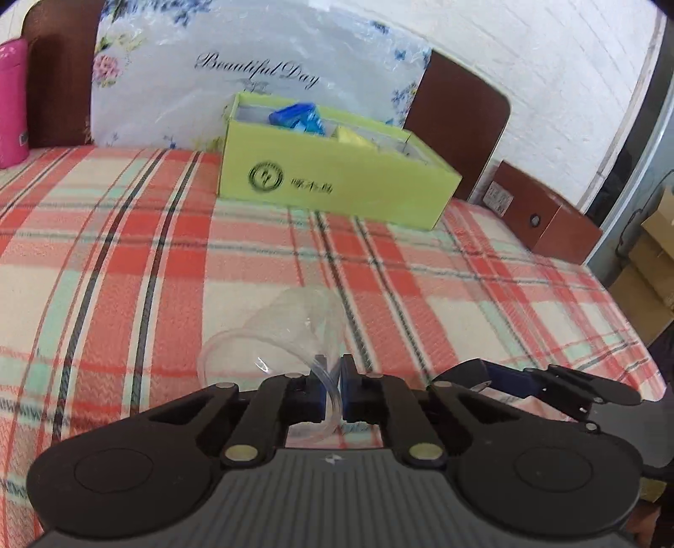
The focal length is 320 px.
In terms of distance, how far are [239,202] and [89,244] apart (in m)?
0.159

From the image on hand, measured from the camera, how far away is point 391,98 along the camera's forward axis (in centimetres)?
40.9

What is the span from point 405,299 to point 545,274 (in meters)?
0.361

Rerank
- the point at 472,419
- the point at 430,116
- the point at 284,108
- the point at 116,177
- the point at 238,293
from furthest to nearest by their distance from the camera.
the point at 430,116 > the point at 284,108 > the point at 116,177 > the point at 238,293 > the point at 472,419

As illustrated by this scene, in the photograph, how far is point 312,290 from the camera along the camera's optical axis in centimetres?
25.5

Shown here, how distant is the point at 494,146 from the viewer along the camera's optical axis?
0.506 metres

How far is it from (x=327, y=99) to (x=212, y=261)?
30.4cm

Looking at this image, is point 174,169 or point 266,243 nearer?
point 266,243

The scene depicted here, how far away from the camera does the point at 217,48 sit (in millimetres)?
300

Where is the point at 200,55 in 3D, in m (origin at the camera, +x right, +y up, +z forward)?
(-0.172, 0.300, 0.300)

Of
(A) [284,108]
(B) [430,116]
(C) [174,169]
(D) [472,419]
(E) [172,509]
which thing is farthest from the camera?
(B) [430,116]

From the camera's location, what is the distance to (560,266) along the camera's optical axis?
528 millimetres

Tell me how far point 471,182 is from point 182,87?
21.03 inches

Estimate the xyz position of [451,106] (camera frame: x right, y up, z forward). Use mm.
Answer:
(199, 299, 437)

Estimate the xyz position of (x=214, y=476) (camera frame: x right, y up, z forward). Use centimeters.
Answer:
(-2.4, -3.8, 5.1)

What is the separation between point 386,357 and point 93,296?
22.2 cm

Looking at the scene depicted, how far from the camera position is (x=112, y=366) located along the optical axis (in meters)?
0.151

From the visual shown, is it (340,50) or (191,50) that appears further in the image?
(340,50)

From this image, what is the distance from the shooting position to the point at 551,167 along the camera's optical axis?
1.972 ft

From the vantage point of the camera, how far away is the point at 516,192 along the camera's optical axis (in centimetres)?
52.0

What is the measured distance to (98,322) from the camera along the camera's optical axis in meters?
0.166

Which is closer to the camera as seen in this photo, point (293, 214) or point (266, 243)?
point (266, 243)

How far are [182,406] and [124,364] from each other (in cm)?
11.5
